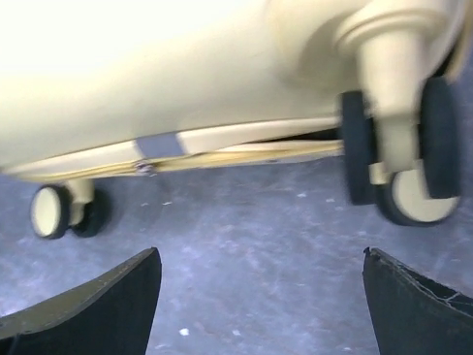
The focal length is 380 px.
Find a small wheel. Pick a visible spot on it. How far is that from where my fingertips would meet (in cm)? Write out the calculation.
Where the fingertips would meet: pixel (260, 253), depth ~ 14.9 cm
Small wheel: pixel (438, 126), depth ~ 14.9 cm
Forward = object depth - fingertip depth = 14.9 - 14.9 = 0.0 cm
Right of the fingertips ~ 7.0 cm
Down from the fingertips ~ -5.0 cm
Distance = sqrt(forward**2 + right**2 + down**2) = sqrt(0.0**2 + 7.0**2 + (-5.0)**2) = 8.6 cm
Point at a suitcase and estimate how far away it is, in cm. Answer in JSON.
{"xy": [89, 79], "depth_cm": 18.0}
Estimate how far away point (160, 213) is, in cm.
39.0
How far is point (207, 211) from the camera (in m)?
0.376
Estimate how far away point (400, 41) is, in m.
0.145
